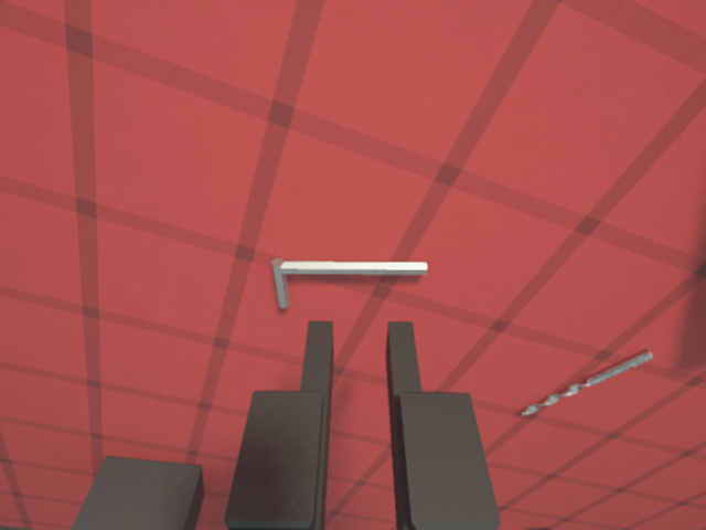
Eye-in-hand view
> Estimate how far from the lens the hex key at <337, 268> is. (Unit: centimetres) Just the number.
16
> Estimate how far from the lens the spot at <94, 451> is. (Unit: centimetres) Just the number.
27
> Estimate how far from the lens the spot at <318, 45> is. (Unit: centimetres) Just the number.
12
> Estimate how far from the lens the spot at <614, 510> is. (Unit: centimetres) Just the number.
32
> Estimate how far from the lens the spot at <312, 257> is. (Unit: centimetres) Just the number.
17
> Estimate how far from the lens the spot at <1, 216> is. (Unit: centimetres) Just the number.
16
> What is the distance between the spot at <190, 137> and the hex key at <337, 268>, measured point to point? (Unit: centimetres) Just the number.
7
